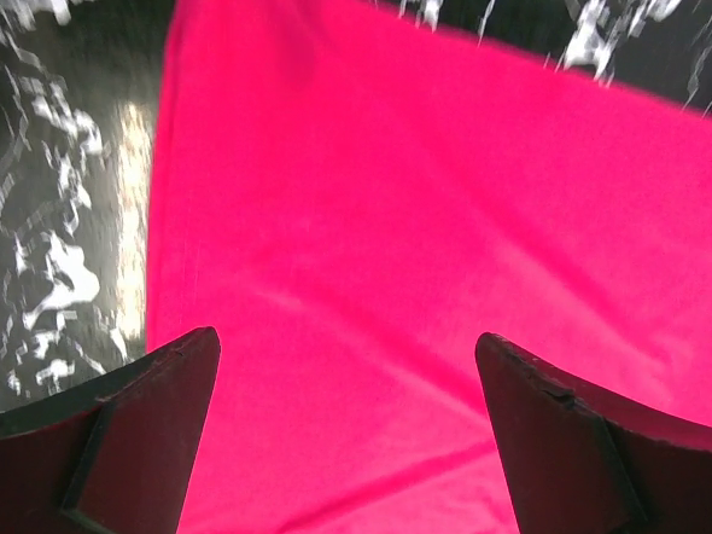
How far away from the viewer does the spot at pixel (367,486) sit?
About 0.357 metres.
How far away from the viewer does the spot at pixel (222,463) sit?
About 0.321 metres.
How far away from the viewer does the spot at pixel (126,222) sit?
About 0.247 metres.
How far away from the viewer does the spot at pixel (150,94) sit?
About 0.226 metres.
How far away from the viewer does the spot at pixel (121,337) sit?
About 0.272 metres.
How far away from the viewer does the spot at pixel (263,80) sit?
About 0.232 metres.
